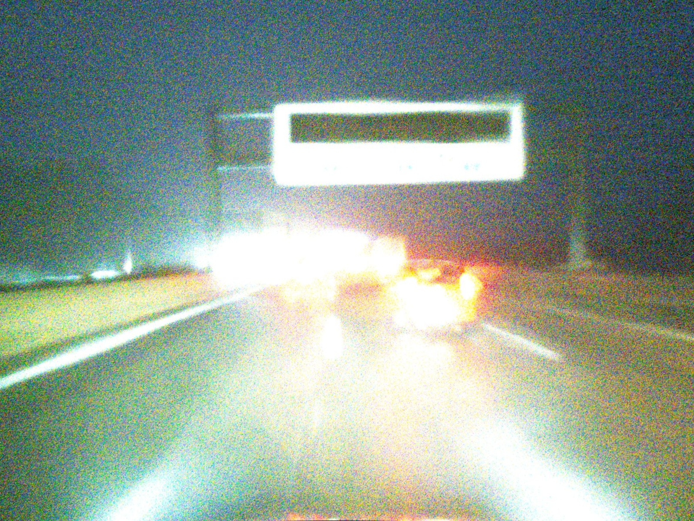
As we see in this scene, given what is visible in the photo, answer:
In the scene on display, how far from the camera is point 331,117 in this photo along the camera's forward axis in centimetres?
3645

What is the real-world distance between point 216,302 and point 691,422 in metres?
18.7

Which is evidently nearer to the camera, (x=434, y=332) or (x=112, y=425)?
(x=112, y=425)

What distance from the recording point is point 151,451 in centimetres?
560

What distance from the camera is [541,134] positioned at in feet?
119

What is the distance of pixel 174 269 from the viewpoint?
2433 cm

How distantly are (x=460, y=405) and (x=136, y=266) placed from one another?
16.0 metres

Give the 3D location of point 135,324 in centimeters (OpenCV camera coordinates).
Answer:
(-437, 126, 1437)

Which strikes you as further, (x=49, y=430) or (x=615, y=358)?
(x=615, y=358)

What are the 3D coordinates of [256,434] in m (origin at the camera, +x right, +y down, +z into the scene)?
(-0.79, 1.45, 6.11)

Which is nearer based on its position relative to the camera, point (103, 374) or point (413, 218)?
point (103, 374)

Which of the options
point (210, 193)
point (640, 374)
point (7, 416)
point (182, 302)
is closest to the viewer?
point (7, 416)

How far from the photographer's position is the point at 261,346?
1197cm

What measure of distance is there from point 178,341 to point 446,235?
25.9 meters

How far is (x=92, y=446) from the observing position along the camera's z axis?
18.6ft

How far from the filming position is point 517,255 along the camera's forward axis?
1440 inches

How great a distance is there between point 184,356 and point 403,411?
15.1 feet

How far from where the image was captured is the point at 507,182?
120 feet

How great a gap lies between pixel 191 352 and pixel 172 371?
182cm

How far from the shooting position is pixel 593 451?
578 centimetres

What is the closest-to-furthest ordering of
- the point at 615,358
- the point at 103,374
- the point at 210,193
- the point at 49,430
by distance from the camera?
1. the point at 49,430
2. the point at 103,374
3. the point at 615,358
4. the point at 210,193

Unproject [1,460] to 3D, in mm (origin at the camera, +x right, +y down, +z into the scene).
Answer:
(-2591, 1428, 5207)

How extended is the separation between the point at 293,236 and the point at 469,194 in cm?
941
